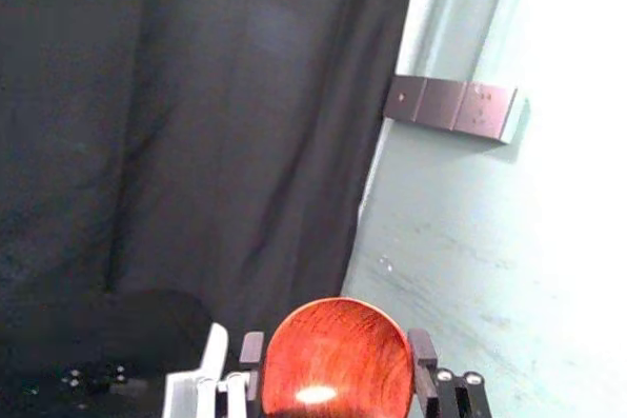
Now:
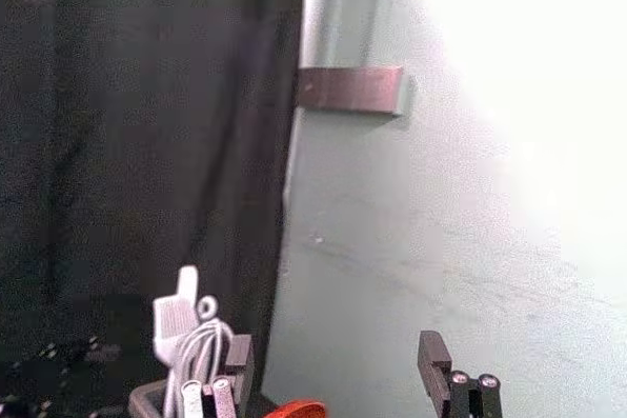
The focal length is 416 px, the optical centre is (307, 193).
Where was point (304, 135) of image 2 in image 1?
[389, 150]
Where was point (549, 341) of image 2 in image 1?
out of view
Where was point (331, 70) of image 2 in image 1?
[431, 80]
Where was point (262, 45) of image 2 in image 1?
[356, 46]
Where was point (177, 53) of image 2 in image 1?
[263, 48]
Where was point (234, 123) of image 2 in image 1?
[314, 128]
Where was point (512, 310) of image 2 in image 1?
[626, 412]
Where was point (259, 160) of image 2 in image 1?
[336, 171]
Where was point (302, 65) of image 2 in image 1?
[397, 72]
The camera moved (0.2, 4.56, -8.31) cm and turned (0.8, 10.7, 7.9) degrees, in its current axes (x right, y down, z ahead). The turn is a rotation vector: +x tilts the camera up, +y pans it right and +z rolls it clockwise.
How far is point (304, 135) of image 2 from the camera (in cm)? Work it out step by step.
Match in image 1: (389, 150)
Lens distortion: small
With the camera's turn undone = (389, 150) rotated by (-0.8, -10.7, -7.9) degrees = (304, 151)
Disparity in y = 151 - 135 = 16 px
Pixels from centre = 151 - 193 = -42 px
Depth = (focal length * move down - pixels from centre * move ahead) / disparity = (416 * 4.56 - (-42) * (-8.31)) / 16 = (1896.96 - 349.02) / 16 = 1547.94 / 16 = 96.7 cm
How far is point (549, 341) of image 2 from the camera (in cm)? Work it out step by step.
Match in image 1: out of view, so can't triangulate
Estimated depth ~ 64.0 cm
